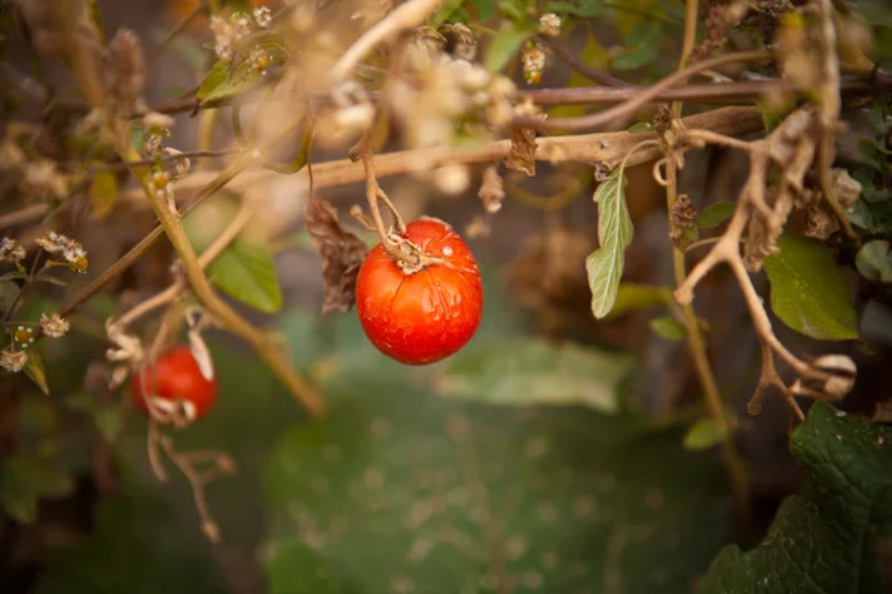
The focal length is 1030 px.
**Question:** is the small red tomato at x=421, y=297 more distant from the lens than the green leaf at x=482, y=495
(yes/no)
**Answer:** no

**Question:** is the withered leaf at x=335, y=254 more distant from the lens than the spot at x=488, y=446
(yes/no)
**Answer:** no

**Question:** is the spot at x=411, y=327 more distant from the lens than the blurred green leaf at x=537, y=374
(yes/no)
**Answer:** no

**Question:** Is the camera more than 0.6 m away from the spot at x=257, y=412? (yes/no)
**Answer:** no

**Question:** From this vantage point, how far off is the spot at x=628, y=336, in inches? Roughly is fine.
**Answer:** The spot at x=628, y=336 is at a depth of 17 in.

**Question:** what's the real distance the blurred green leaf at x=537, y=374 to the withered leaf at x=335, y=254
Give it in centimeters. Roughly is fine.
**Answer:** The vector from the blurred green leaf at x=537, y=374 to the withered leaf at x=335, y=254 has a length of 12 cm.

